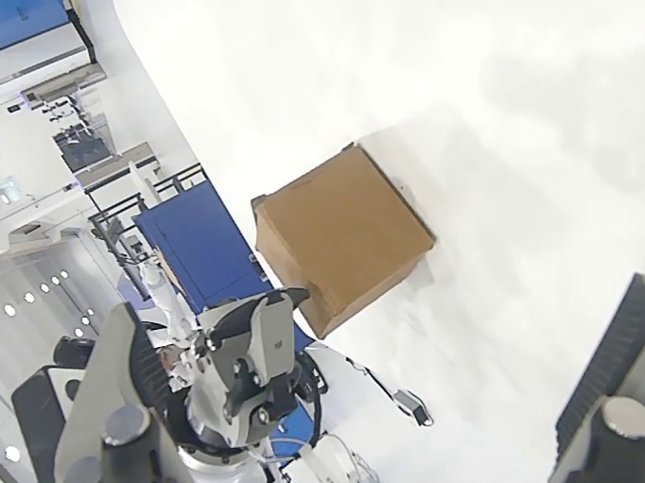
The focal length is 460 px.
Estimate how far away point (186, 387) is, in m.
0.321
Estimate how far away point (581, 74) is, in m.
0.157
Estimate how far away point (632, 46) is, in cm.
13.9
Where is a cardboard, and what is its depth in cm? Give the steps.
Location: (338, 232)
Edge pixels: (298, 179), (380, 294)
Size in the image = √((380 - 298)² + (294 - 179)²) = 141 px
Physical size ≈ 8.6 cm
Distance from the camera = focal length × physical size / size in the image = 460 × 8.6 / 141 = 28.1 cm
